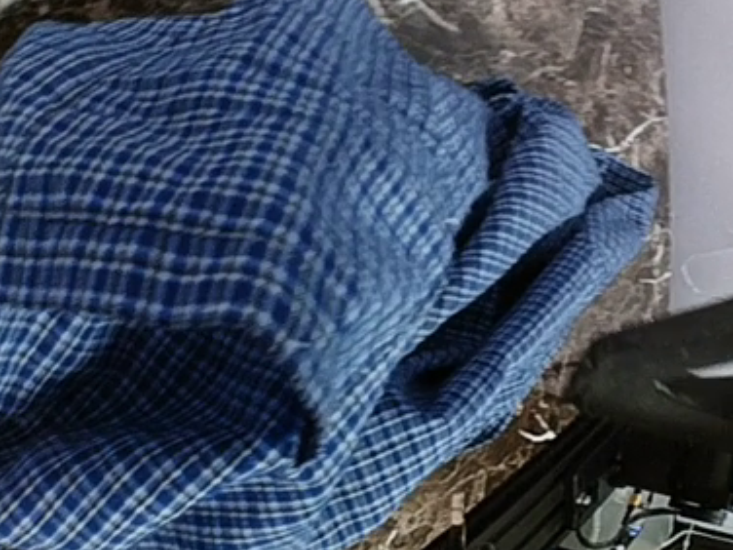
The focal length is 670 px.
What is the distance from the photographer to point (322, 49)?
0.587 feet

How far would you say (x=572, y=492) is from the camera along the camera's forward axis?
1.752 ft

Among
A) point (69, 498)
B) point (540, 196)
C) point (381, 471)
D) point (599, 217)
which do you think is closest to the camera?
point (69, 498)

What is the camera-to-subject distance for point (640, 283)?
0.608 meters

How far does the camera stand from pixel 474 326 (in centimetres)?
30.7

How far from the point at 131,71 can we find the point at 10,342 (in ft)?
0.254

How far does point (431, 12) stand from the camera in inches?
13.95

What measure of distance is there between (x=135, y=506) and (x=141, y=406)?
0.038m

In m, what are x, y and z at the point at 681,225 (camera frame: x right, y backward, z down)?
(0.349, -0.685, -0.053)

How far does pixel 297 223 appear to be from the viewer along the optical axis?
0.121m

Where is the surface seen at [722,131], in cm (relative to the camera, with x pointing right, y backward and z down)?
(37.5, -62.7, -15.0)

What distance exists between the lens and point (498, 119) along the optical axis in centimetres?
32.5

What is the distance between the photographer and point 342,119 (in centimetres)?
15.5

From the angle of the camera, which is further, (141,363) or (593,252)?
(593,252)

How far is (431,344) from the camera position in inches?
11.26

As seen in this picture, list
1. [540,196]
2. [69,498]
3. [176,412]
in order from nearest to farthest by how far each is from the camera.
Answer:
[69,498], [176,412], [540,196]

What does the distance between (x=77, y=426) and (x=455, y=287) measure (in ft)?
0.474

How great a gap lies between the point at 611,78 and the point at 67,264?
508mm

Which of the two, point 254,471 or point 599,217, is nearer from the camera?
point 254,471

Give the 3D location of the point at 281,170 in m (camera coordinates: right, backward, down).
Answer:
(-0.017, -0.128, -0.020)

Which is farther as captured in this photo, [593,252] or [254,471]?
[593,252]

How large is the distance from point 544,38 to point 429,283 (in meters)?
0.332
